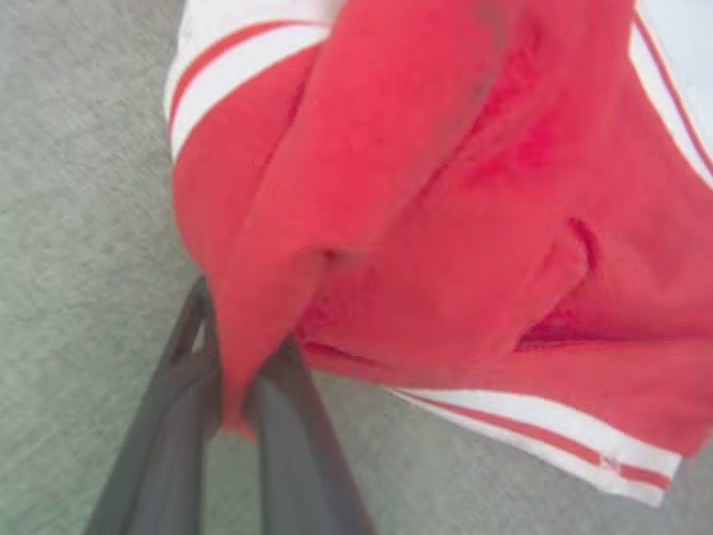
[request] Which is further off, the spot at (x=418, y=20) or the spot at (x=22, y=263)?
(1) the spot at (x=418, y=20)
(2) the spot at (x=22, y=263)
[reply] 2
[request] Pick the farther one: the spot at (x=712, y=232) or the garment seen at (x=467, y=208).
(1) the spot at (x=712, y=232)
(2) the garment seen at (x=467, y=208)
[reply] 1
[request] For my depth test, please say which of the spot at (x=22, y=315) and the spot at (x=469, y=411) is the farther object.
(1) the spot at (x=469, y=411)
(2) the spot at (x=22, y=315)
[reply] 1
